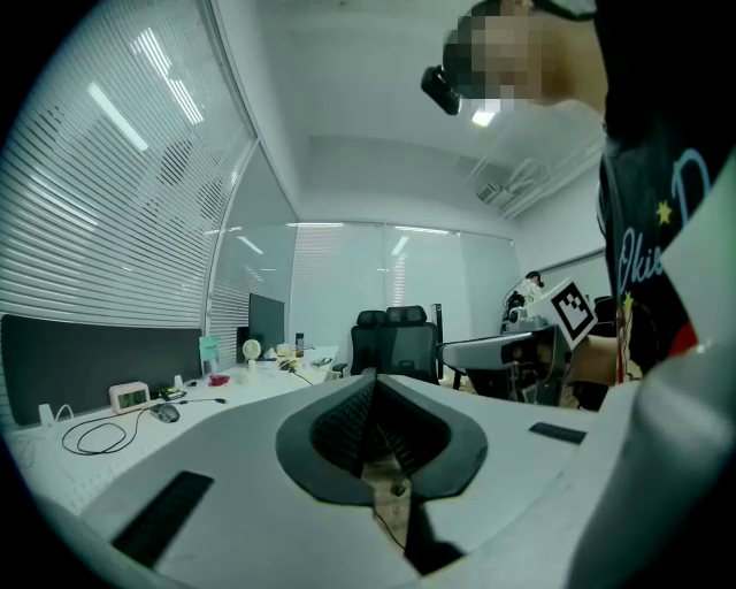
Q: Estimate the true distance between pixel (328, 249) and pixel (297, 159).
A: about 1.29 m
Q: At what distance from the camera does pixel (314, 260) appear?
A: about 2.20 m
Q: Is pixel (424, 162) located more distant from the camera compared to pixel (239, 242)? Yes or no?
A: yes
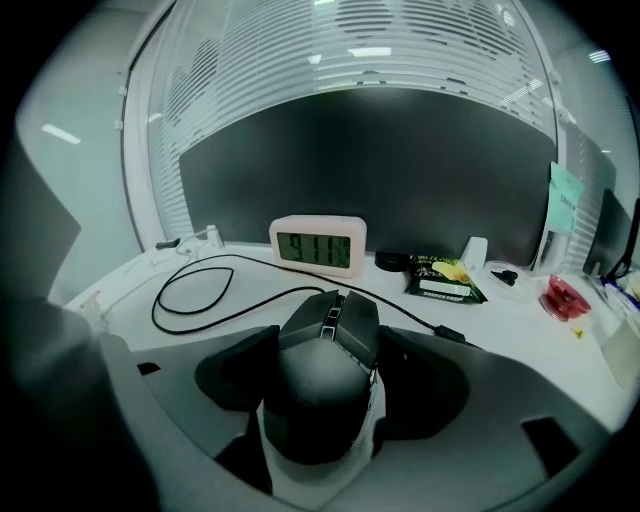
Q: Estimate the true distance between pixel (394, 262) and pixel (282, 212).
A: about 0.20 m
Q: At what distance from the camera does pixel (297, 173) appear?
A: about 0.21 m
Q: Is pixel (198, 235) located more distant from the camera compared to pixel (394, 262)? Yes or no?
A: yes
